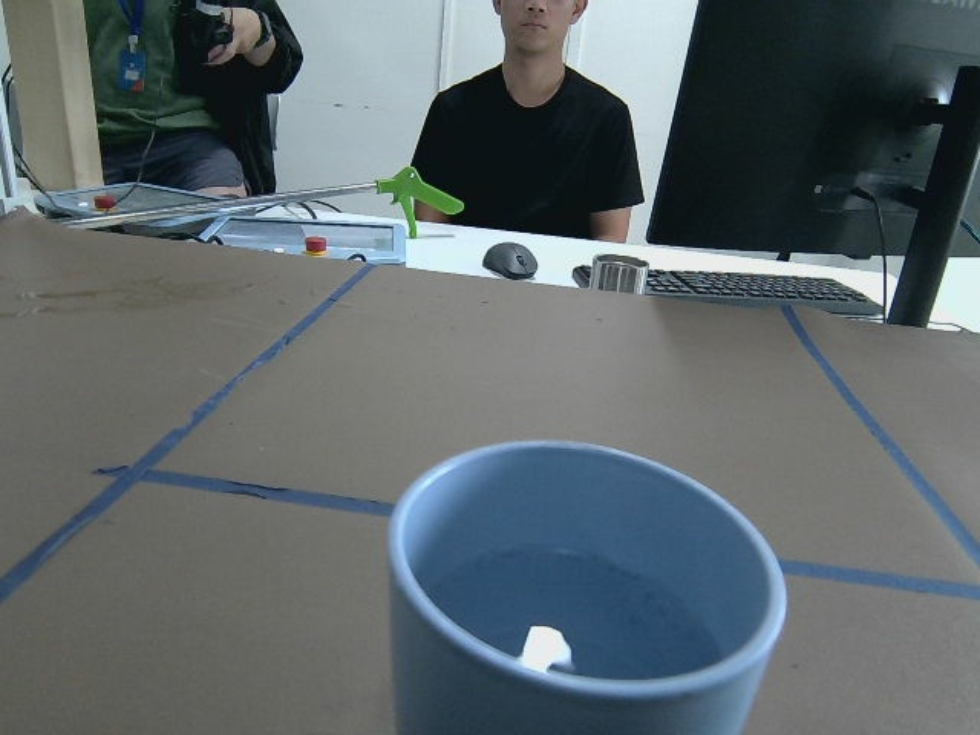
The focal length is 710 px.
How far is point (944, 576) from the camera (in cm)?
31.6
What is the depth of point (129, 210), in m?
1.061
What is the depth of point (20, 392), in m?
0.398
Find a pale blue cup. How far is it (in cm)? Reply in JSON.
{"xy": [587, 542], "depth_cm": 18.2}
